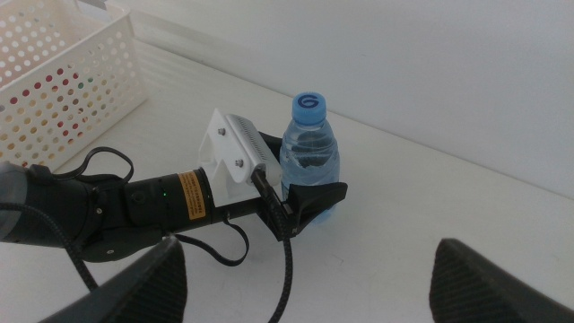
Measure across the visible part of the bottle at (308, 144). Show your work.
Physical size ≈ 9.1 cm
Edges: (305, 92), (311, 184)
Size in the image = √((311 - 305)² + (184 - 92)²) = 92 px
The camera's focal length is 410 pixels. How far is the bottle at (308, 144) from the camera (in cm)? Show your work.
Depth = focal length · physical size / size in the image = 410 · 9.1 / 92 = 40.6 cm
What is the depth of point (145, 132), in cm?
59.2
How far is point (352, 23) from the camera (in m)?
0.525
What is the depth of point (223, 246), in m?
0.463
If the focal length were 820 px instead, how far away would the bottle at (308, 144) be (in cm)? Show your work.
Depth = focal length · physical size / size in the image = 820 · 9.1 / 92 = 81.1 cm
